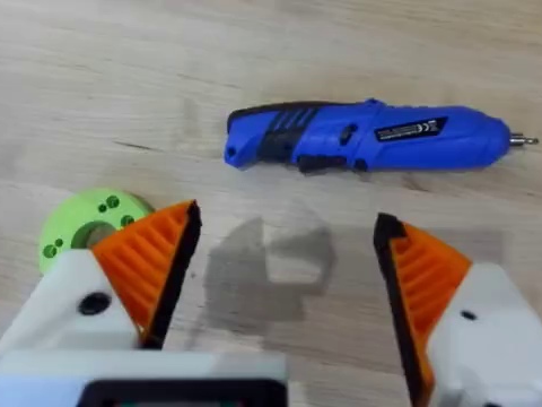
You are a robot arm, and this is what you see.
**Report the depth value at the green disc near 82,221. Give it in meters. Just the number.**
0.309

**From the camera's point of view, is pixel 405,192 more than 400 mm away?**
no

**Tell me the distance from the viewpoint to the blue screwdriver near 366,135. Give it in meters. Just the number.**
0.283

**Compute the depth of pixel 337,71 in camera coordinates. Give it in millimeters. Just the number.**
337

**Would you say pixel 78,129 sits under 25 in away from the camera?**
yes

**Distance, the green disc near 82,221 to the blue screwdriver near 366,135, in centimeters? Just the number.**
21.5

